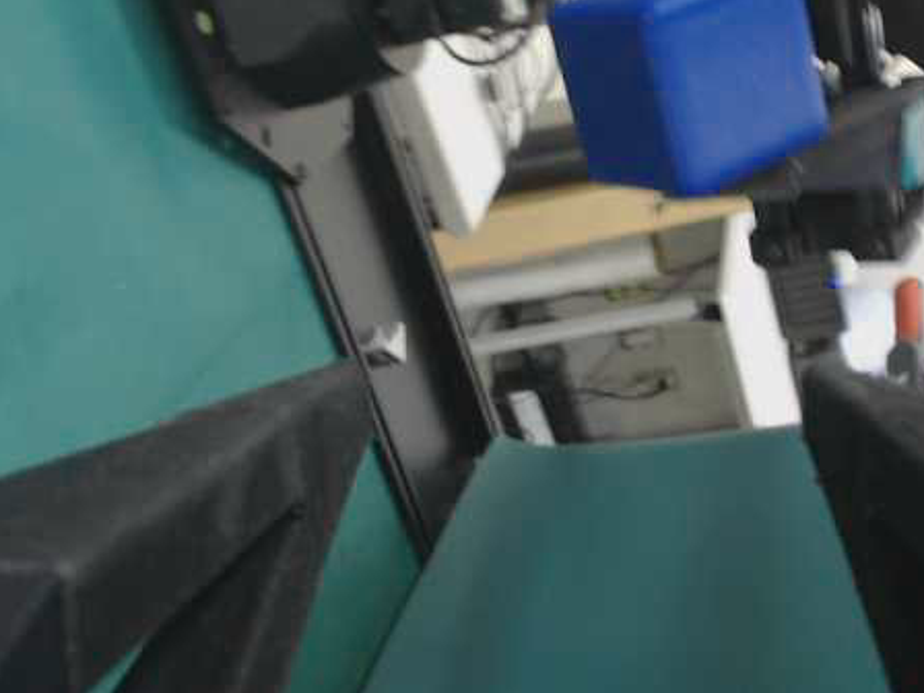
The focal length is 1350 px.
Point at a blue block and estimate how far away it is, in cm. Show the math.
Pixel: (691, 79)
Edge pixels: (574, 114), (812, 49)
Apparent span = √((812 - 574)² + (114 - 49)²) = 247 px
Real span ≈ 5.0 cm
Distance = focal length × real span / apparent span = 1350 × 5.0 / 247 = 27.3 cm
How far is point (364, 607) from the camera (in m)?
0.773
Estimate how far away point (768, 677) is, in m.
0.692
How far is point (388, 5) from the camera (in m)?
0.690
